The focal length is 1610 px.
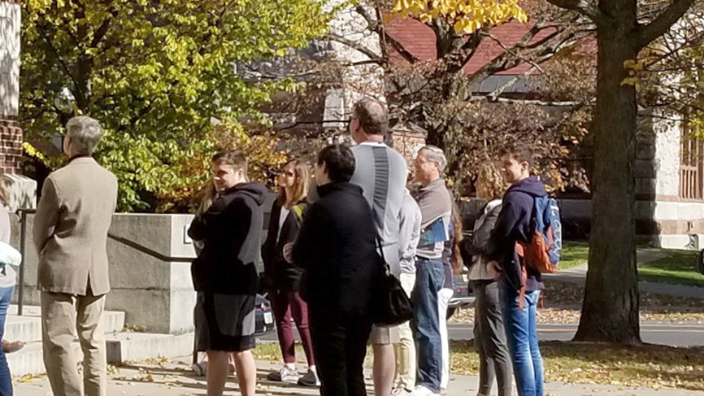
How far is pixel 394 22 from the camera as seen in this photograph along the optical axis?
3876cm

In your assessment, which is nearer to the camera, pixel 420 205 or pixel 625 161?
pixel 420 205

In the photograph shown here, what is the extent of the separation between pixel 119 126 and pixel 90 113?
519mm

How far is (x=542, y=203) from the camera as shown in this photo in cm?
1066

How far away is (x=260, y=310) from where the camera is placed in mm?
15157

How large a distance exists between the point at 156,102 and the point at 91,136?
16.7 m

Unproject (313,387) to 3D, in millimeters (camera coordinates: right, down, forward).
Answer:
(-315, 1545, 13134)

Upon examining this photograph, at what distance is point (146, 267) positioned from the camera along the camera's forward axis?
1502 cm

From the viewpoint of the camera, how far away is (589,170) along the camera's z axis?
41786mm

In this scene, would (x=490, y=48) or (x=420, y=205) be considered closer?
(x=420, y=205)

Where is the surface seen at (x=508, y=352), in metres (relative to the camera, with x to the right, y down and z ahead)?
(1.07, 1.06, 10.99)

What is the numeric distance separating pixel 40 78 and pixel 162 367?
13.4 metres

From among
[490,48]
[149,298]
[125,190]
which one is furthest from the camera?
[490,48]

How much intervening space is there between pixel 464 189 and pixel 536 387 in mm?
23878

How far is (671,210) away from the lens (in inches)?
1828

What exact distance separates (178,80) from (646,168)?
2265 cm

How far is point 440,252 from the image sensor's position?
12.0 meters

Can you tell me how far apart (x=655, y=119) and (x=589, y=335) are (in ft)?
65.3

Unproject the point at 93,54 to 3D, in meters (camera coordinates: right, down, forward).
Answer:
(-4.18, -2.32, 26.19)

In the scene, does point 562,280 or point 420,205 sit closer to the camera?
point 420,205

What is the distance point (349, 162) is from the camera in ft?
29.8

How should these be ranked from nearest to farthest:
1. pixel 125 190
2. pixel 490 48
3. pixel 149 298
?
pixel 149 298 → pixel 125 190 → pixel 490 48

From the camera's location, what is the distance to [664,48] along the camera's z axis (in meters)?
34.7
